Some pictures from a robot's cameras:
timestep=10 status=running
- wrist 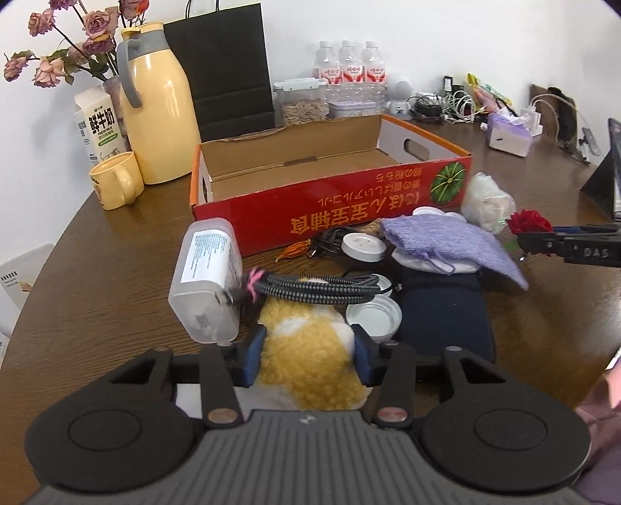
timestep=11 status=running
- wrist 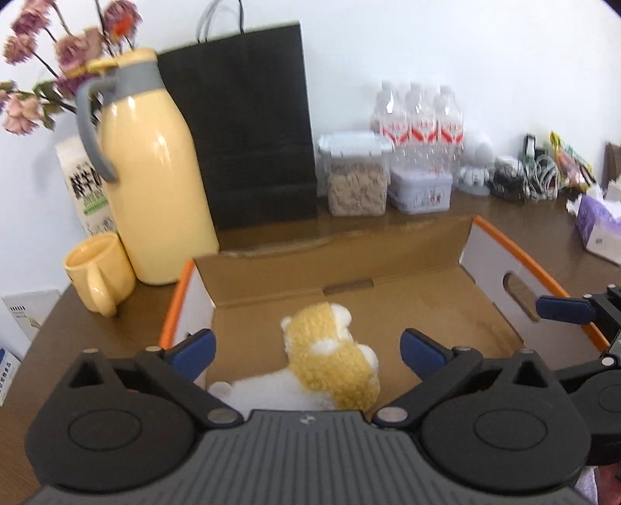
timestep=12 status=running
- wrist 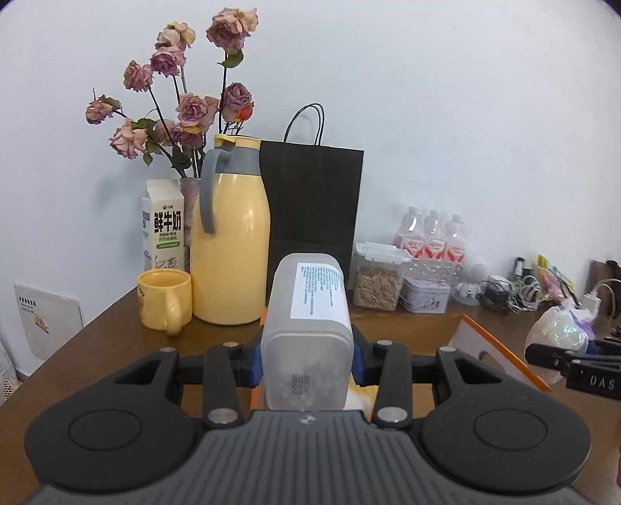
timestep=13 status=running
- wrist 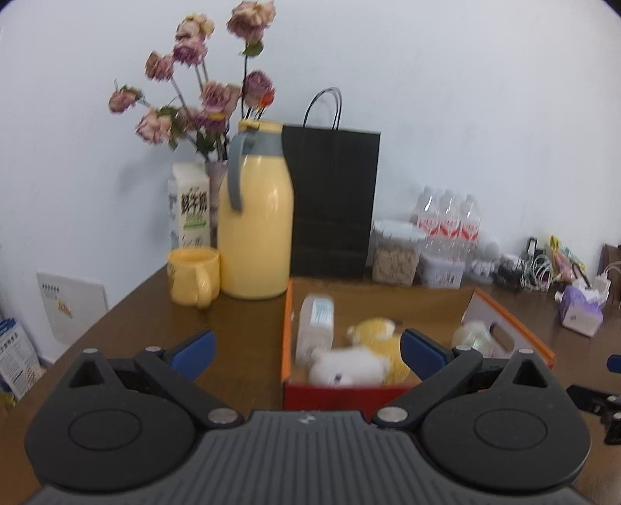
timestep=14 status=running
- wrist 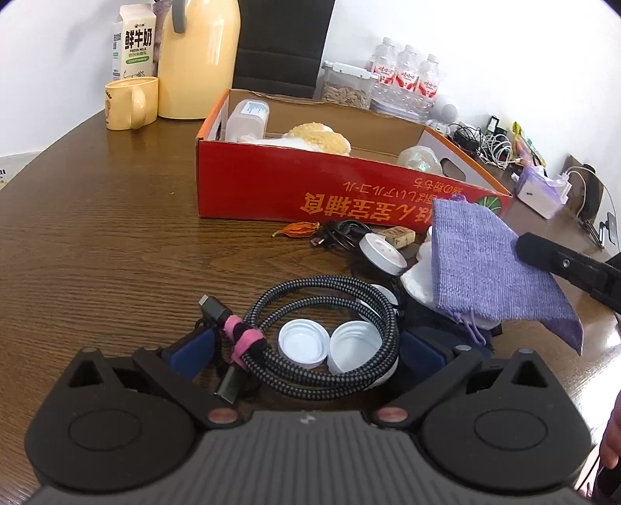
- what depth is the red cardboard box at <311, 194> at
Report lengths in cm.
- 23.4 cm.
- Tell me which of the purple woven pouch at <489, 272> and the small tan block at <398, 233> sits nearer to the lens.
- The purple woven pouch.
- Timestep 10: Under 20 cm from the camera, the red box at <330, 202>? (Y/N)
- N.
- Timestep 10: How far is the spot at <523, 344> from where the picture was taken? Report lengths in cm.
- 18.7 cm.
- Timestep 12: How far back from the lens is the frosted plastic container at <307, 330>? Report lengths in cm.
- 11.1 cm.
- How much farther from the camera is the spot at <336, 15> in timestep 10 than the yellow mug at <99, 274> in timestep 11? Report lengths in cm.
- 27.2 cm.
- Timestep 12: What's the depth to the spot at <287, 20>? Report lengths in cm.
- 56.5 cm.
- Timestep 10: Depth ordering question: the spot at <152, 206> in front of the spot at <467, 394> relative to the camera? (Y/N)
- N.
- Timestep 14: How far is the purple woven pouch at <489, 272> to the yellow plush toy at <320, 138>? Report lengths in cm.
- 20.2 cm.
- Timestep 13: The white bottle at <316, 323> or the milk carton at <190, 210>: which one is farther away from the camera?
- The milk carton.
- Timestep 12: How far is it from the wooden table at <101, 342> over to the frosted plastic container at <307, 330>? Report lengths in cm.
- 40.9 cm.
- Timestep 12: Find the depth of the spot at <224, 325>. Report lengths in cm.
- 47.1 cm.
